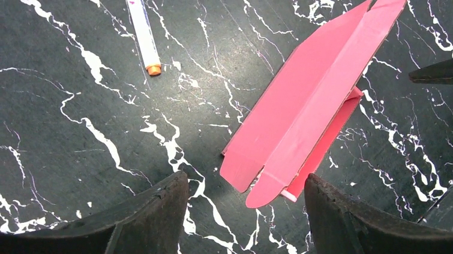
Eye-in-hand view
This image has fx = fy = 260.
Q1. Gripper pointing at the white pen with under 0.05 m of offset from its axis?
A1. No.

Q2. What is the projected distance from the fingertips to the white pen along the approach direction, in m? No need to be exact.
A2. Around 0.14 m.

